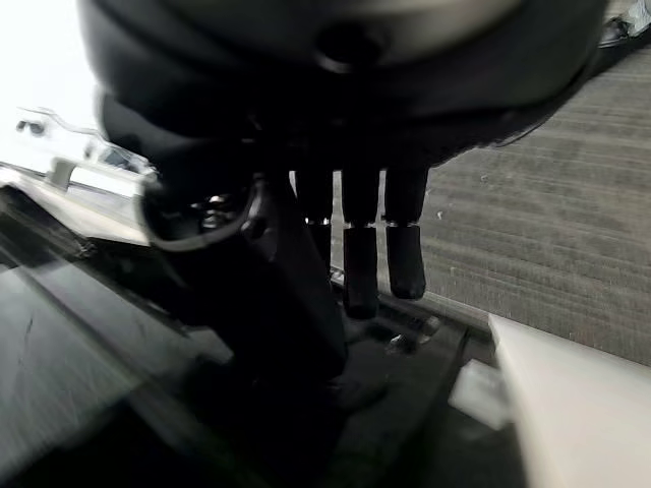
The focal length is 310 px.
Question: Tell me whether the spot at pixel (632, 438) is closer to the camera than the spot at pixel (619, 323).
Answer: yes

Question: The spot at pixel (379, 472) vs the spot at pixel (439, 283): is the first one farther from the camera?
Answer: no

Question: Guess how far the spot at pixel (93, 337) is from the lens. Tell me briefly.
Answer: Looks like 11.1cm.

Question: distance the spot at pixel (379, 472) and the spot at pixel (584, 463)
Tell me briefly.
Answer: 9.6cm or so.

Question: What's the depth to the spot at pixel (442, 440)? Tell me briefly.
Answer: 9.9cm from the camera.

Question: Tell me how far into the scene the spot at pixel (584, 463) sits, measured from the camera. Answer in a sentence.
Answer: It's about 11.8cm away.

